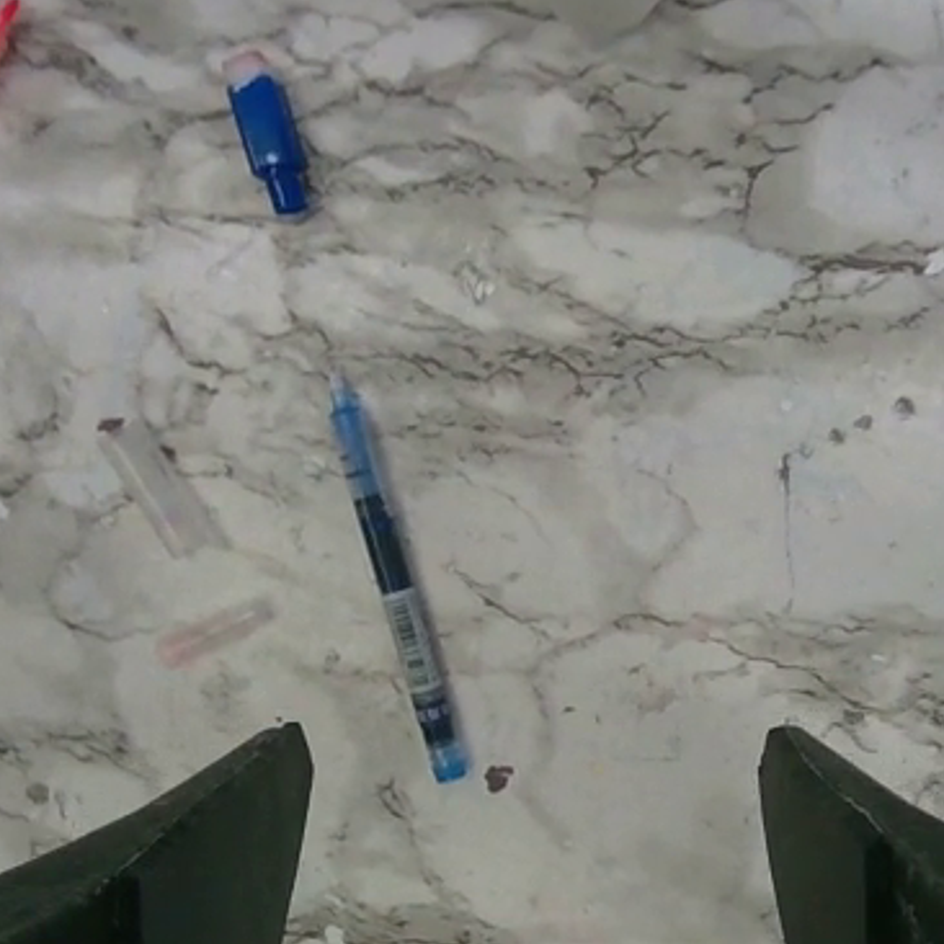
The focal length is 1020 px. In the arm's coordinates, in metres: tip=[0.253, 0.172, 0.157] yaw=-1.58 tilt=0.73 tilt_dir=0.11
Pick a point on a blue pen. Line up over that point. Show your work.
Blue pen: at (403, 607)
Where the gripper would land: (610, 613)
Offset right in the image ~ -0.058 m
Offset up in the image ~ 0.003 m
Image right, in the arm's axes = (cos(yaw), sin(yaw)) = (cos(-1.58), sin(-1.58)) = (-0.009, -1.000)
Image up, in the arm's axes = (-sin(yaw), cos(yaw)) = (1.000, -0.009)
Move = offset right * image right + offset up * image up = -0.058 * (-0.009, -1.000) + 0.003 * (1.000, -0.009) = (0.004, 0.058) m
Goal = tip + move = (0.253, 0.172) + (0.004, 0.058) = (0.257, 0.230) m
Length of the move = sqrt(0.004**2 + 0.058**2) = 0.058 m
Already lined up (within 0.02 m)? 0.058 >= 0.02, so no
